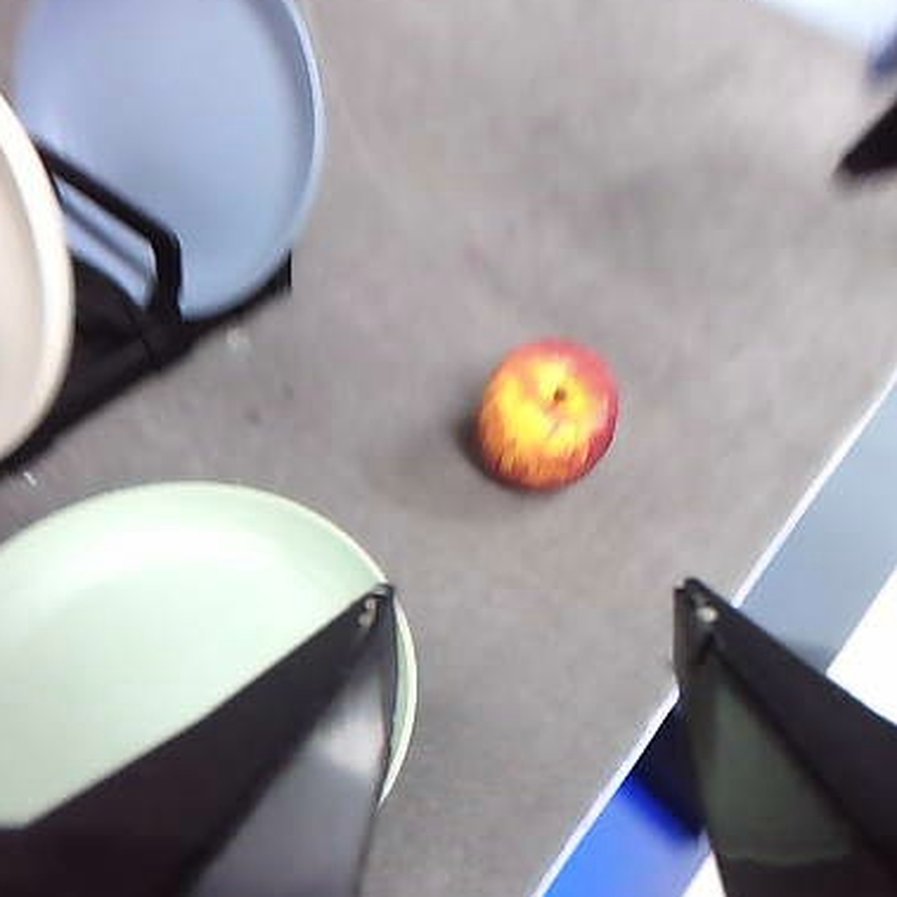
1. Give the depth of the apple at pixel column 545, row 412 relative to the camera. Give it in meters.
about 0.519 meters
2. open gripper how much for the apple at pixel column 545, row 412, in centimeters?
about 6.8 centimeters
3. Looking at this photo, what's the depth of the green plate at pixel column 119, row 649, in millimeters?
about 468 millimeters
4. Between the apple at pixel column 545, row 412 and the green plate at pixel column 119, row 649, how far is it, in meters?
about 0.218 meters
